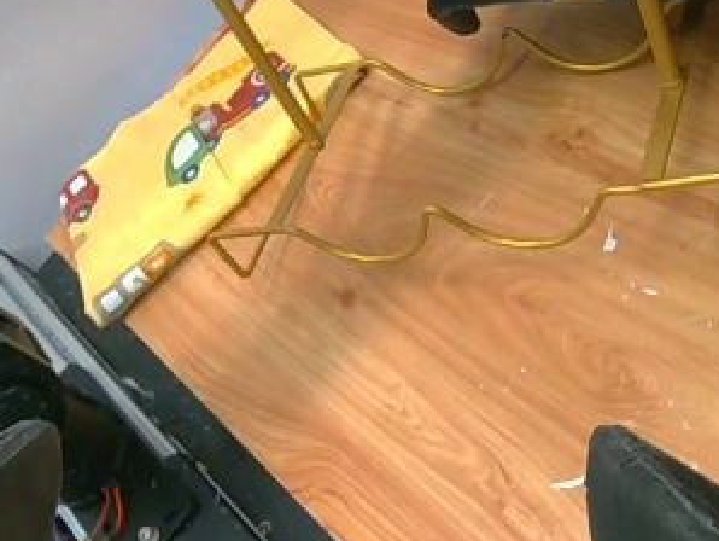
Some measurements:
Estimate the distance from the camera to point (x=44, y=163). Report lengths in metres. Return JSON.

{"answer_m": 0.866}

Along the viewing direction, how far away is point (x=290, y=353), in metres? Return JSON.

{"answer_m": 0.611}

What is the direct line distance between point (x=710, y=61) and point (x=47, y=329), in metres? Return JSON.

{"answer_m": 0.540}

what is distance of point (x=47, y=329) to the camera
Report lengths in metres. Return JSON.

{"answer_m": 0.773}

